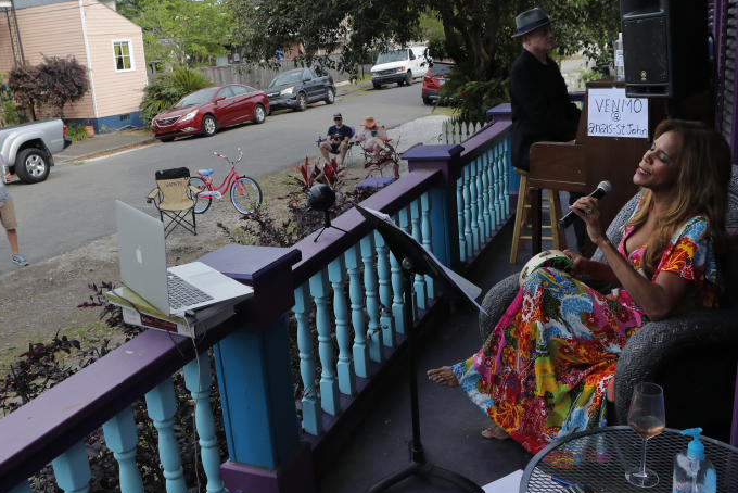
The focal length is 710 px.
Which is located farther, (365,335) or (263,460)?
(365,335)

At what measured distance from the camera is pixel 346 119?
19.9 metres

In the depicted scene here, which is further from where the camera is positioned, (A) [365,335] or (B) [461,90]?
(B) [461,90]

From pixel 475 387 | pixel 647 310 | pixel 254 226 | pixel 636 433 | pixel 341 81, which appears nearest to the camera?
pixel 636 433

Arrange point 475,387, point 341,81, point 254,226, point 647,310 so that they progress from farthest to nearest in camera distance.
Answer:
point 341,81
point 254,226
point 475,387
point 647,310

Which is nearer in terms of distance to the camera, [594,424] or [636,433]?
[636,433]

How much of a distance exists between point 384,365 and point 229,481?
4.03ft

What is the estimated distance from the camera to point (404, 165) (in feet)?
41.1

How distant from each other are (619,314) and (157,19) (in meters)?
28.1

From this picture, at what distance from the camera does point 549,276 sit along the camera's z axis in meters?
2.75

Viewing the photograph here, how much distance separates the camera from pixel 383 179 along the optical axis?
7359 mm

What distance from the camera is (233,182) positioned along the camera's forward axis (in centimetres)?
1036

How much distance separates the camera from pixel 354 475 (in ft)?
9.83

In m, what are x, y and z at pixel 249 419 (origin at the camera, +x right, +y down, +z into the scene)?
(-0.42, 0.61, 2.50)

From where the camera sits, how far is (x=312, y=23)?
364 inches

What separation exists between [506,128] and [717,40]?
72.8 inches

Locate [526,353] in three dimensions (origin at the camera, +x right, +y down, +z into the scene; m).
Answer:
(0.61, 0.41, 2.80)

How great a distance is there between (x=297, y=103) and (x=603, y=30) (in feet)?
46.2

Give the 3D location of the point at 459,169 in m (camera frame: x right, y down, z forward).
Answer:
(0.61, -0.52, 4.85)

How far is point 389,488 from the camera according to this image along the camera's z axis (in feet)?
9.37

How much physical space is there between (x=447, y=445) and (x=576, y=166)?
2323 mm

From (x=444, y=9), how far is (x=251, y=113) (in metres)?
12.0

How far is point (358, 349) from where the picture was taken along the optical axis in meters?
3.46
